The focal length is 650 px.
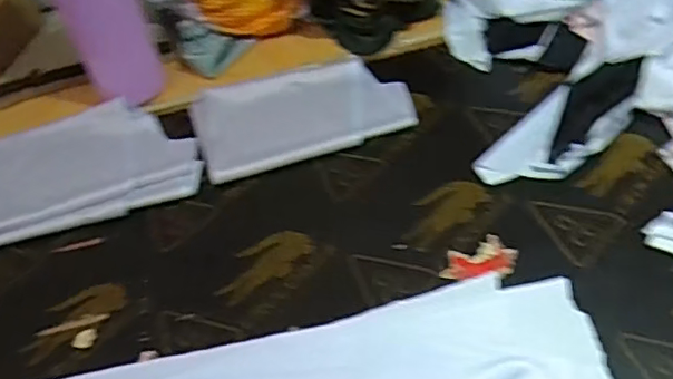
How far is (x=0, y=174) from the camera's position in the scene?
0.75 meters

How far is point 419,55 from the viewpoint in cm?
88.7

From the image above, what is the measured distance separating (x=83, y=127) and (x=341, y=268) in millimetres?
377

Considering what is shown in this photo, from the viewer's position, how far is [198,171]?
0.77 m

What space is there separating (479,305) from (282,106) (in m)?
0.38

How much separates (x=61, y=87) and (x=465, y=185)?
0.54 metres

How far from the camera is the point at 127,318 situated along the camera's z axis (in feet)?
2.11

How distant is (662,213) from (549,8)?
0.32 meters

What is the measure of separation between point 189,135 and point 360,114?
0.21 meters

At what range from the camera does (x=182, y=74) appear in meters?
0.87

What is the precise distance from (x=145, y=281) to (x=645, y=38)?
0.61 meters

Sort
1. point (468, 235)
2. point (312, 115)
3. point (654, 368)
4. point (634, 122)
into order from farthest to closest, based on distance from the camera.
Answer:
point (312, 115) → point (634, 122) → point (468, 235) → point (654, 368)

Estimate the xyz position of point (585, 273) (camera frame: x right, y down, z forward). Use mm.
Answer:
(237, 80, 621)

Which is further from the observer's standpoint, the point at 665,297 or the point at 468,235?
the point at 468,235

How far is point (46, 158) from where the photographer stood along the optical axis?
76.6cm

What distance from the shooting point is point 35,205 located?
2.437 ft

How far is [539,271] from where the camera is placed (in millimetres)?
631

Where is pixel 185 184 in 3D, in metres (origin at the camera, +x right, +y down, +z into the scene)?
(-0.173, -0.006, 0.751)

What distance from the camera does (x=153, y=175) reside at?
0.75m

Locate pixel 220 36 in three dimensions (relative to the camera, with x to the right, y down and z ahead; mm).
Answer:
(-161, -211, 902)

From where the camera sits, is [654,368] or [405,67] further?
[405,67]

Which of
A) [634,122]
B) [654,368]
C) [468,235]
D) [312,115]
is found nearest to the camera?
[654,368]

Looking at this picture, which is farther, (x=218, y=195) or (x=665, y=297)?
(x=218, y=195)
